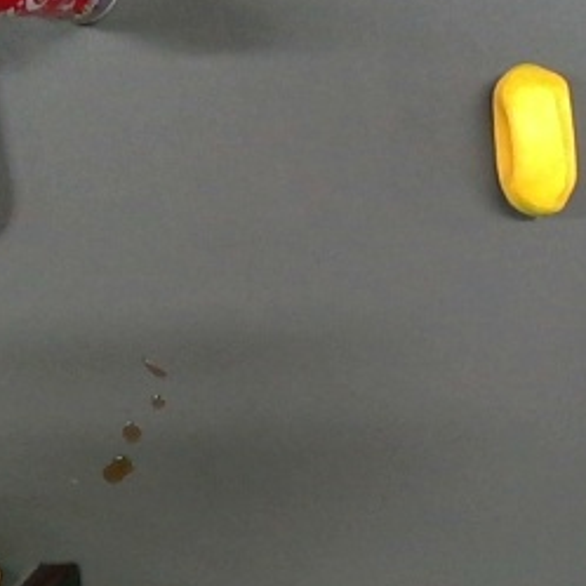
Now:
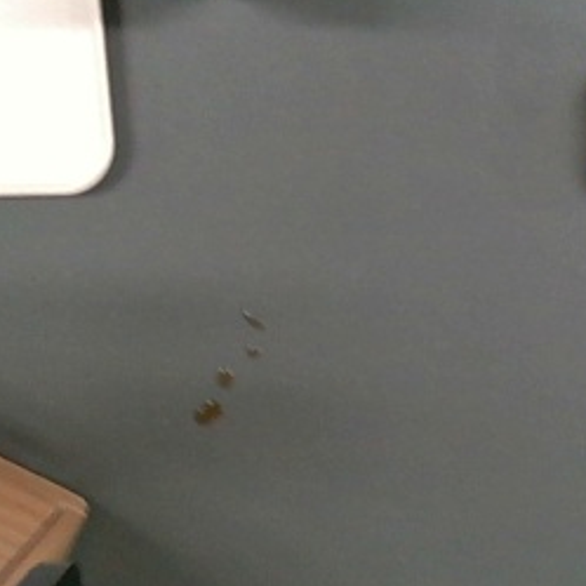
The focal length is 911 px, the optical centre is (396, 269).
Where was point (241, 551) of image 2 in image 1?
out of view
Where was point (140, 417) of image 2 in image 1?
[47, 478]
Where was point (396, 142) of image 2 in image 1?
[286, 170]
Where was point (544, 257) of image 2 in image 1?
[455, 281]
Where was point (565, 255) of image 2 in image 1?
[477, 277]
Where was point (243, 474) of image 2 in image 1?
[160, 531]
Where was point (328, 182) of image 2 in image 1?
[219, 217]
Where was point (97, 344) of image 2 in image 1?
out of view
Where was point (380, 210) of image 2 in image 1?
[276, 243]
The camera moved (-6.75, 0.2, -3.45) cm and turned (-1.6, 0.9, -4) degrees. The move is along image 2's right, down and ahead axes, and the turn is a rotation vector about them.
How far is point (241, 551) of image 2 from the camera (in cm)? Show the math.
Same point in image 1: out of view, so can't triangulate
Depth by eye ~ 63.7 cm
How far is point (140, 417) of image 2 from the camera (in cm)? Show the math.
Same point in image 1: (47, 478)
Lens distortion: small
With the camera's turn undone = (47, 478) rotated by (1.6, -0.9, 4) degrees = (20, 427)
Disparity in x = 20 - 140 = -120 px
Pixels from centre = 20 - 396 = -376 px
Depth = (focal length * move right - pixels from centre * move ahead) / disparity = (911 * (-6.75) - (-376) * (-3.45)) / (-120) = (-6149.25 - 1297.2) / (-120) = -7446.45 / (-120) = 62.1 cm
